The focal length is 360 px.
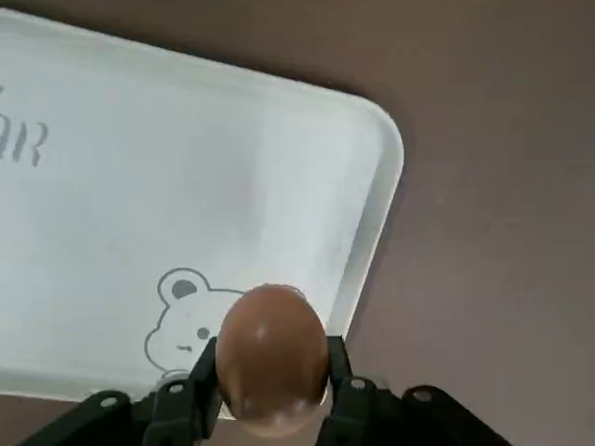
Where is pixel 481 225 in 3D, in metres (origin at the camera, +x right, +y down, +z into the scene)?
(0.112, 0.000, 0.221)

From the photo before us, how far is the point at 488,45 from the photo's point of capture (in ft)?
0.606

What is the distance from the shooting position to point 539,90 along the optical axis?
0.638ft

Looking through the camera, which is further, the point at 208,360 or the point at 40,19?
the point at 40,19

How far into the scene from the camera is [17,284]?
212 mm

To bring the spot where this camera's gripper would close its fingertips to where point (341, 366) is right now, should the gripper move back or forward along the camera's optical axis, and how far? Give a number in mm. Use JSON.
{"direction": "back", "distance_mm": 34}

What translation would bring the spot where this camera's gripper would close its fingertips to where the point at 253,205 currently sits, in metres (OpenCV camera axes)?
(-0.017, -0.065, 0.049)

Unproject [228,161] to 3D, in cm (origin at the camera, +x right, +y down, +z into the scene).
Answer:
(-3.8, -3.4, 19.5)

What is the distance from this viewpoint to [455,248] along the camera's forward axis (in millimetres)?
225

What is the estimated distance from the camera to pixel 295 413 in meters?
0.125

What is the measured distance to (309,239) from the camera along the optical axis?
21.5 cm

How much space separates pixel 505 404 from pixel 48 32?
0.376 meters

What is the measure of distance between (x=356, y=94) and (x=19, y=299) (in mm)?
230

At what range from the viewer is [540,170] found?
21.1 centimetres

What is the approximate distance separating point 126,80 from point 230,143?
5.8cm

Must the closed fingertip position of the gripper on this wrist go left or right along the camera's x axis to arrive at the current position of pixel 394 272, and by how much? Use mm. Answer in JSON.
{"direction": "right", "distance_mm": 69}

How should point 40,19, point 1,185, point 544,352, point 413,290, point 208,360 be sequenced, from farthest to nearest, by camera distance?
point 544,352
point 413,290
point 1,185
point 40,19
point 208,360

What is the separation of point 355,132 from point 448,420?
14.4 cm

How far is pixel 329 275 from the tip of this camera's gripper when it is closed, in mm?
78

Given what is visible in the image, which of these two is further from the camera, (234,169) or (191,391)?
(234,169)

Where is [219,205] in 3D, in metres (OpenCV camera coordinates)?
(-0.045, -0.011, 0.204)

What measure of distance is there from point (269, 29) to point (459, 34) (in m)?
0.097

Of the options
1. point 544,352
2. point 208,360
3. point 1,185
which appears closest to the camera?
point 208,360

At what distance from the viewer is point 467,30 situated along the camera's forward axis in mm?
182

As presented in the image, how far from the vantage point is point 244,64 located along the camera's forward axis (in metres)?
0.181
